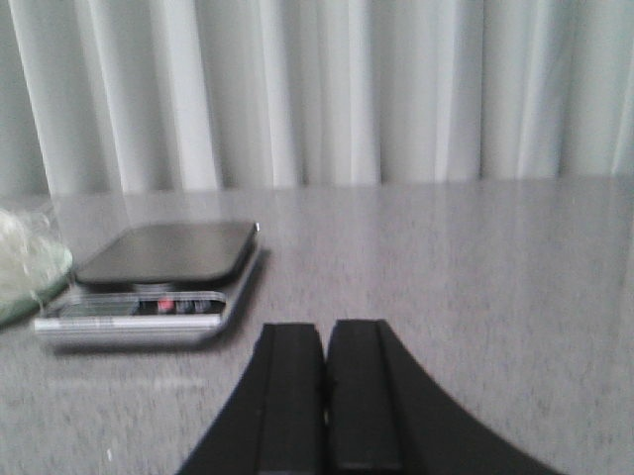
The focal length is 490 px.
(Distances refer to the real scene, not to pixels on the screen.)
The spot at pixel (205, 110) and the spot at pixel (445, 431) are 30.2 inches apart.
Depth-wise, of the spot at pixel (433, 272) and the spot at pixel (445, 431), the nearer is the spot at pixel (445, 431).
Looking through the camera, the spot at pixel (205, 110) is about 30.8 inches away.
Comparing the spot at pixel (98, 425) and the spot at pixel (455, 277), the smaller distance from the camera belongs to the spot at pixel (98, 425).
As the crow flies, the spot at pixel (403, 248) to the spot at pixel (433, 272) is 2.6 inches.
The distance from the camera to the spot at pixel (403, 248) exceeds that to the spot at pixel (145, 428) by 9.4 inches.
